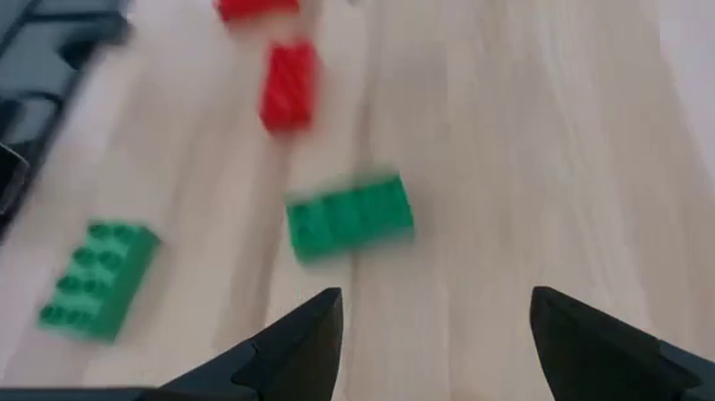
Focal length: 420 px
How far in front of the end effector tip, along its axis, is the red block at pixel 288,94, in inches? 7.0
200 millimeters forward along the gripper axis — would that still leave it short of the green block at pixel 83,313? no
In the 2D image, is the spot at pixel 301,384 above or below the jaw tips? below
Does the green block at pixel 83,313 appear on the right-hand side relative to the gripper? no
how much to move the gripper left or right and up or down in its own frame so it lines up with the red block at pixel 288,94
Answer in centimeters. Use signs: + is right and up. (-7.6, 4.7)
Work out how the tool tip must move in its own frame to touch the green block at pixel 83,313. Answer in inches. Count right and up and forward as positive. (-6.5, -2.1, 3.2)
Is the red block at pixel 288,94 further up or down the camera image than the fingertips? up
